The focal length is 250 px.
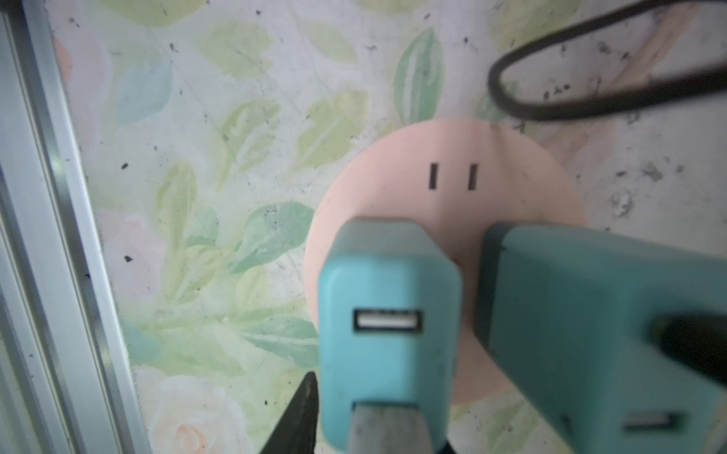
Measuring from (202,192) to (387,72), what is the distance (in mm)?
94

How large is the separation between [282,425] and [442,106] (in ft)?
0.39

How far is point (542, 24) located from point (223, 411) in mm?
224

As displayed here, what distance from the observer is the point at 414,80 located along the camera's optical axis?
103 mm

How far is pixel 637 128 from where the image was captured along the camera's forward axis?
104mm

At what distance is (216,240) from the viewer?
12.0 cm

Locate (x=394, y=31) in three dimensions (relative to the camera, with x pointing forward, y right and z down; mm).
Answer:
(100, 15, -77)

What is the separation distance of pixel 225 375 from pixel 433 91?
16.3 centimetres

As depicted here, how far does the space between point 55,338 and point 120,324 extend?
0.04m

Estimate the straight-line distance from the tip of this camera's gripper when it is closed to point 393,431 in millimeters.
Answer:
47

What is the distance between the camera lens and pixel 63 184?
4.65 inches

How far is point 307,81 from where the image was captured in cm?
10.5

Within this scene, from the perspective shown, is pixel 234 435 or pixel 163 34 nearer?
pixel 163 34

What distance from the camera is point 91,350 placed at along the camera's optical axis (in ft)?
0.45

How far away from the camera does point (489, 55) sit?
10.1 cm

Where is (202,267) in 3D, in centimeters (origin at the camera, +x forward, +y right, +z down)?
(12.3, -7.5, 1.2)

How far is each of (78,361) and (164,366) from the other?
50 millimetres

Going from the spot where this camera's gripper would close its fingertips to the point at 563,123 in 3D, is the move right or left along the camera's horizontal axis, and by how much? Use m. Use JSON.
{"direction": "right", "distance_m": 0.087}

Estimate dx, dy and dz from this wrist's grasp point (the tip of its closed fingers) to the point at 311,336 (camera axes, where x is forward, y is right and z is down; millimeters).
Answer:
(34, -22, -5)

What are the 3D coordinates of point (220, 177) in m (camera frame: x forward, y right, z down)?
(0.114, -0.061, -0.026)

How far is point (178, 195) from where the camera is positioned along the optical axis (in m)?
0.12

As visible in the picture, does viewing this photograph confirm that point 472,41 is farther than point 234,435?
No

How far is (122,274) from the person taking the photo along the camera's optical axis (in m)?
0.12

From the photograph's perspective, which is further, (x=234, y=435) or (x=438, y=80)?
(x=234, y=435)

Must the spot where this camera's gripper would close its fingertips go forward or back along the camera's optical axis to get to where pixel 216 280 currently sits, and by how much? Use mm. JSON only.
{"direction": "forward", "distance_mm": 30}
